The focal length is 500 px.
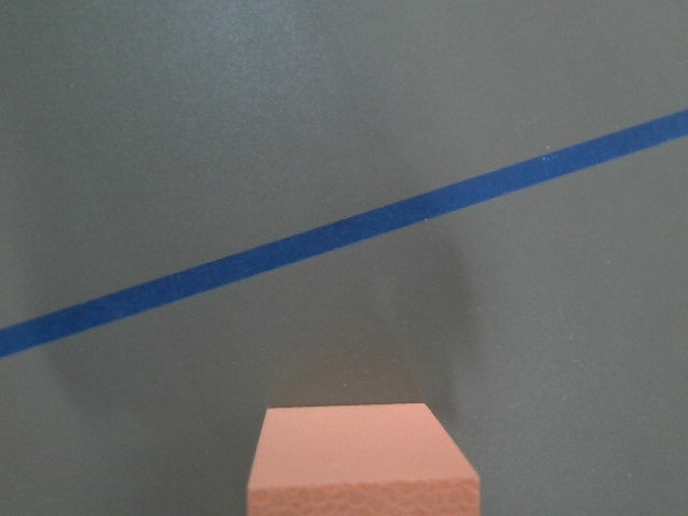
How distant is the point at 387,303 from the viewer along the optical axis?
0.193 m

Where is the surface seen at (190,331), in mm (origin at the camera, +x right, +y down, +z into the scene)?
(-58, 28, 187)

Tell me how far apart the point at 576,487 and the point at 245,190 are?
6.99 inches

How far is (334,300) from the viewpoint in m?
0.192

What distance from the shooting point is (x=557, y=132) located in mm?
198

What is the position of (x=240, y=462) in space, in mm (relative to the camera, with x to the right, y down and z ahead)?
(-40, 79, 189)

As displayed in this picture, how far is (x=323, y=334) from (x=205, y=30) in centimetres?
12.4

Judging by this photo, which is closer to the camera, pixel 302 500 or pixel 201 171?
pixel 302 500

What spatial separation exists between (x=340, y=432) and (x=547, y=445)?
93 millimetres

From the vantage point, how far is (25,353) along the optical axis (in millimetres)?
182

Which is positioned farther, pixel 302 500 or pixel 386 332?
pixel 386 332

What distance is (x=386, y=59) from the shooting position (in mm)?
192

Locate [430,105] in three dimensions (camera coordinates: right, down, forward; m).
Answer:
(0.034, -0.059, 0.194)

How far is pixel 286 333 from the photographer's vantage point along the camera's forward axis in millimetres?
190

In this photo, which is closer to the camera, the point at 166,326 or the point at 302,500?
the point at 302,500

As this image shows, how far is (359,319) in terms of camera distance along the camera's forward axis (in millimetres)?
192

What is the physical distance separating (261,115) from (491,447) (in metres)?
0.158

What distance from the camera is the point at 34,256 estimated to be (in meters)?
0.182

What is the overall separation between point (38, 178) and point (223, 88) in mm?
76

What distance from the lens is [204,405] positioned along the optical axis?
18.8 cm

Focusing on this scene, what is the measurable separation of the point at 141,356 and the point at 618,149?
0.670ft
